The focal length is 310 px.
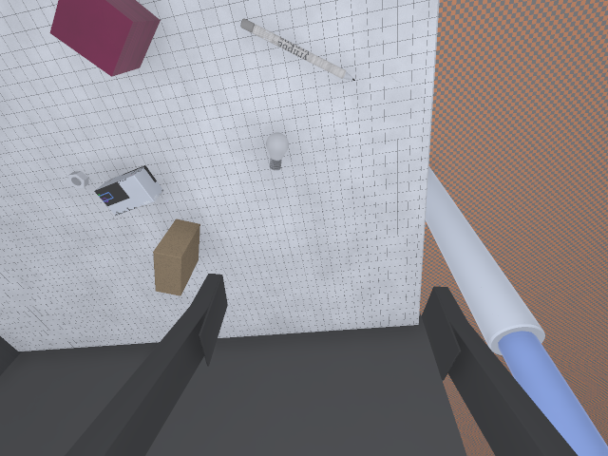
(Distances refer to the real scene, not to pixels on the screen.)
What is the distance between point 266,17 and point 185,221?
0.902 feet

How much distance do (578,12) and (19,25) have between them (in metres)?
1.187

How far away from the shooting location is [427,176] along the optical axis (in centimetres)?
38.6

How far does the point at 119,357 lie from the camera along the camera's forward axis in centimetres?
60.9

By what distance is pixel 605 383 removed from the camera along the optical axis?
70.44 inches

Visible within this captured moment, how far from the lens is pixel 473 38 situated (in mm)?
858

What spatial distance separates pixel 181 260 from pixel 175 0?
27.7cm

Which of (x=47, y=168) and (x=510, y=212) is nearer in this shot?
(x=47, y=168)

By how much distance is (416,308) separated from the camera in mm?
526

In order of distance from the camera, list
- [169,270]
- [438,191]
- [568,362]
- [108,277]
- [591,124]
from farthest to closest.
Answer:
[568,362] → [591,124] → [438,191] → [108,277] → [169,270]

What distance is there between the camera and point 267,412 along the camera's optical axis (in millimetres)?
476

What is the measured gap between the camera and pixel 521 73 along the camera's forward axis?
0.902m

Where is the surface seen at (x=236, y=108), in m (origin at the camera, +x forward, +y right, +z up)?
(0.350, -0.077, 0.135)

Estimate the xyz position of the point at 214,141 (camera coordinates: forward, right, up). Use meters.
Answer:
(0.373, -0.108, 0.105)

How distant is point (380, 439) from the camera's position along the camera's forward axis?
0.422 m

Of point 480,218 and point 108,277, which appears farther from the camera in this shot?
point 480,218

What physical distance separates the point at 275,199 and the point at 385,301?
0.261 metres
